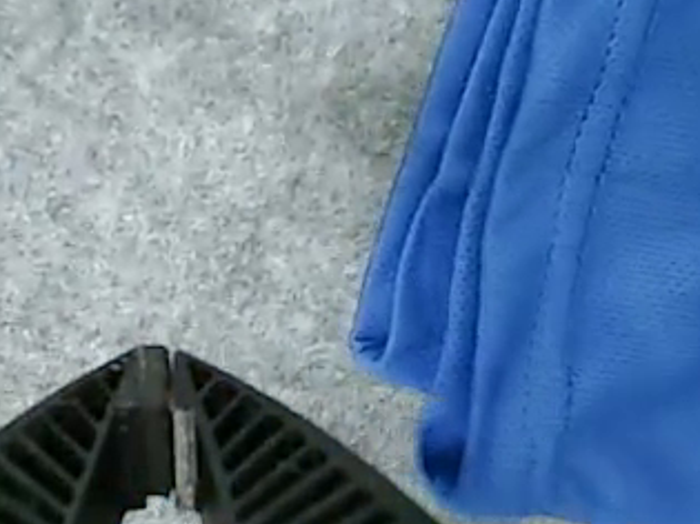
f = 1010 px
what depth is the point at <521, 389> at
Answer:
18.1 cm
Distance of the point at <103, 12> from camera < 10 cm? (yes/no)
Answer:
no
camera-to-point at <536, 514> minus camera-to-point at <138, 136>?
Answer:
3.1 cm
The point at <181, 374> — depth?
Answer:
12.7 cm
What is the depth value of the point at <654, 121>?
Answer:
17.3 cm
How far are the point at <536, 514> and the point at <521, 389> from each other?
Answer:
3.0 cm
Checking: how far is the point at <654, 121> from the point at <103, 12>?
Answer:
9.2 cm
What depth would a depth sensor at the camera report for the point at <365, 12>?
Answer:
16.3 cm
